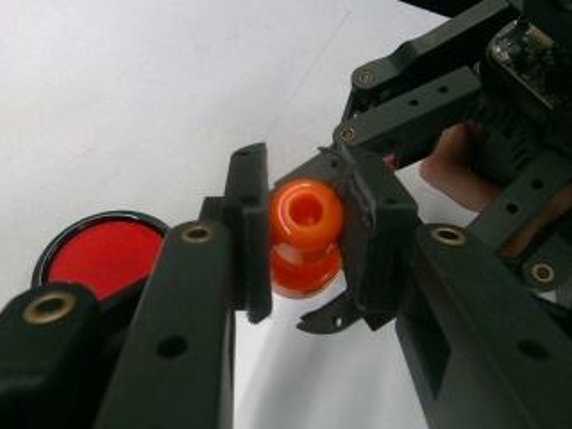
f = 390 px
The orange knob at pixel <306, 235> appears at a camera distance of 9.3cm.
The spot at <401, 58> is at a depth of 13.8cm.
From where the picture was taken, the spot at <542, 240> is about 11.3cm away.
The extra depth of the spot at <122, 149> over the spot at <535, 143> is 11.0cm.
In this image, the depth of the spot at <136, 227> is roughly 19.1cm.
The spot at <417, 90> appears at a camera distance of 13.3cm.
